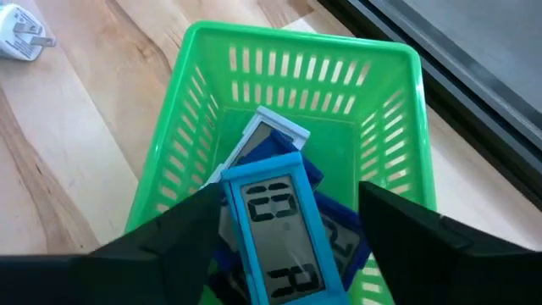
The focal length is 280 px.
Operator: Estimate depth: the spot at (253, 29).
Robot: 0.131 metres
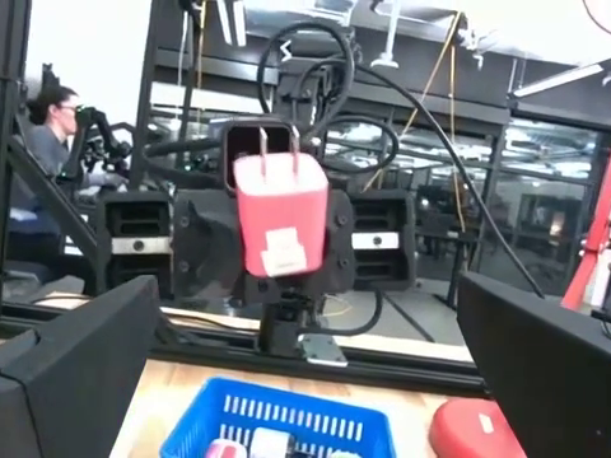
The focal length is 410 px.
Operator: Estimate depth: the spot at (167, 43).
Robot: 3.369 metres
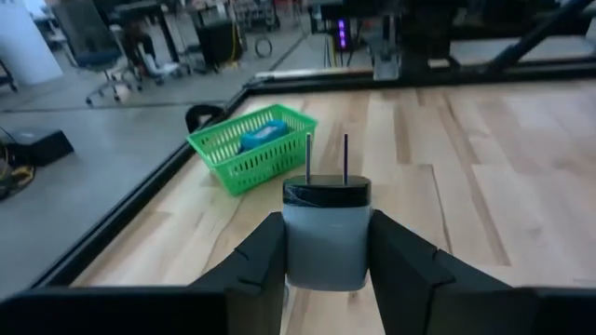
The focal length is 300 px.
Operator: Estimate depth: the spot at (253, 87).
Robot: 0.682 metres
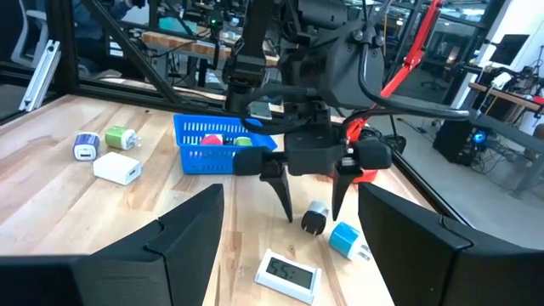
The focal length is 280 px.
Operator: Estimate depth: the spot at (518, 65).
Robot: 3.113 metres
